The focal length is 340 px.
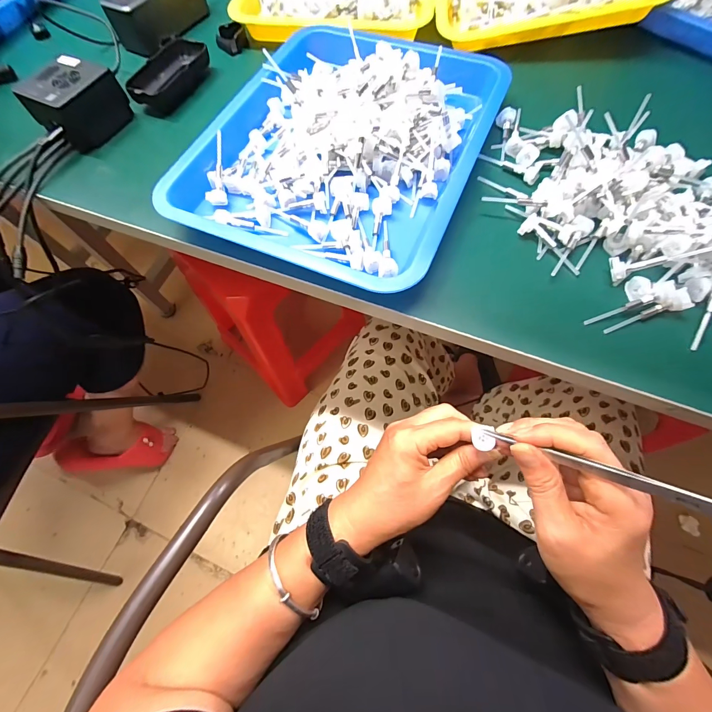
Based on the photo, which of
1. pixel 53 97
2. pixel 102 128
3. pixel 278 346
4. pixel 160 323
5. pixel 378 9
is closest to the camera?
pixel 53 97

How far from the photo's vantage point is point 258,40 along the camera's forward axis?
457 mm

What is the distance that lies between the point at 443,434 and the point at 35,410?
73.3cm

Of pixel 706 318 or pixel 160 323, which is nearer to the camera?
pixel 706 318

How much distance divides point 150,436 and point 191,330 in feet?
1.613

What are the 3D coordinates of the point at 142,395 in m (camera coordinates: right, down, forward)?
(-0.543, 0.101, 0.860)

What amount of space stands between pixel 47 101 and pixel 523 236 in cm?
48.9

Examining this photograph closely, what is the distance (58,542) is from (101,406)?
0.488m

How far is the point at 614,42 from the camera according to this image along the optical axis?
41.5 cm

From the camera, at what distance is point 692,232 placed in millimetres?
271

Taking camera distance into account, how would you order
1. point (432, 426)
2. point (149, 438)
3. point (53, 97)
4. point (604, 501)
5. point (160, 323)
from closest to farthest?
point (604, 501) < point (432, 426) < point (53, 97) < point (149, 438) < point (160, 323)

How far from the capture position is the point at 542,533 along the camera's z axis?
0.212 m

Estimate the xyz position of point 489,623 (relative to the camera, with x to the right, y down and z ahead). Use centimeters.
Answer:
(10.8, 21.7, 27.5)

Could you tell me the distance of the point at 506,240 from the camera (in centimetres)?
31.5

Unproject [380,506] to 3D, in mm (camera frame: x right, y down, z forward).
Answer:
(18, 109, 246)

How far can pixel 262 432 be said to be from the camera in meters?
1.004

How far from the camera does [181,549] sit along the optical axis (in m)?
0.333

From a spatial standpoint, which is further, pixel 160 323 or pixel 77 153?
pixel 160 323

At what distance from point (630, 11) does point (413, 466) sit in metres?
0.549

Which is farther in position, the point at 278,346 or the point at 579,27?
the point at 278,346

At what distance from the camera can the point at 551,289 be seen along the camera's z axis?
0.295m

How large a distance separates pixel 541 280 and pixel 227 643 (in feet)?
1.235

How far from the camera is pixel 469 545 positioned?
1.076ft
